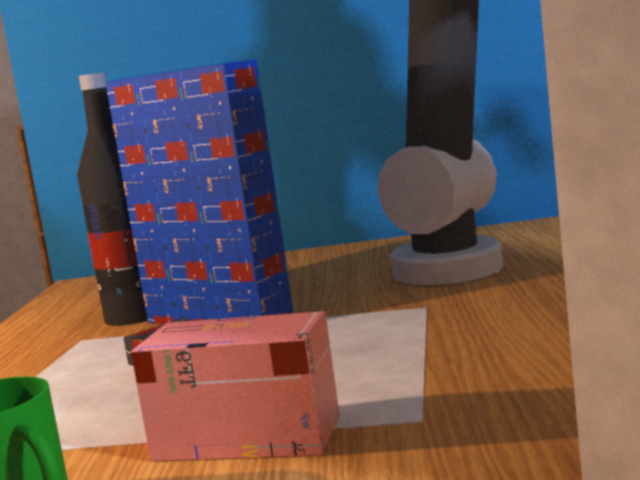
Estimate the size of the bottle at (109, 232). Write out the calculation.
Actual size: about 30.1 cm
Edge pixels: (82, 75), (125, 324)
Size in the image = sqrt((125 - 82)^2 + (324 - 75)^2) = 253 px
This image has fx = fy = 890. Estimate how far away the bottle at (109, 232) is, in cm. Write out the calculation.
Depth = focal length * actual size / size in the image = 890 * 30.1 / 253 = 105.9 cm
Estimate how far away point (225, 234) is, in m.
0.969
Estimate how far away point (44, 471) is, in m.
0.550
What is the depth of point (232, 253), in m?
0.969
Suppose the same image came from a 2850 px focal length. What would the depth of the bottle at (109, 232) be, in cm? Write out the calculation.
Depth = focal length * actual size / size in the image = 2850 * 30.1 / 253 = 339.1 cm
